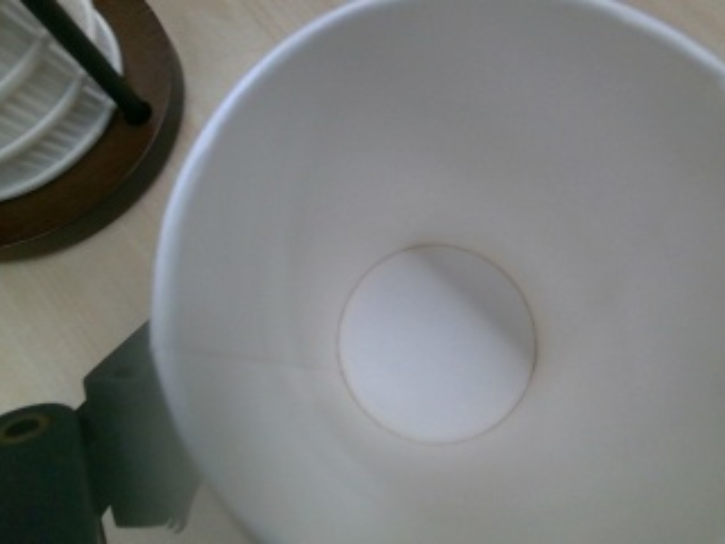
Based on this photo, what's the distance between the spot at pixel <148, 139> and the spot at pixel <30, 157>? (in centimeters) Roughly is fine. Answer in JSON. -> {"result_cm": 3}
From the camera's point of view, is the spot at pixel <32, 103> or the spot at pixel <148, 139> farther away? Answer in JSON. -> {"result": "spot at pixel <148, 139>"}
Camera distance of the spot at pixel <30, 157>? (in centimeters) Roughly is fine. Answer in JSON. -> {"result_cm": 14}
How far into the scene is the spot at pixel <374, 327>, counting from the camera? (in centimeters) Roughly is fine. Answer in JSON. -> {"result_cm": 14}
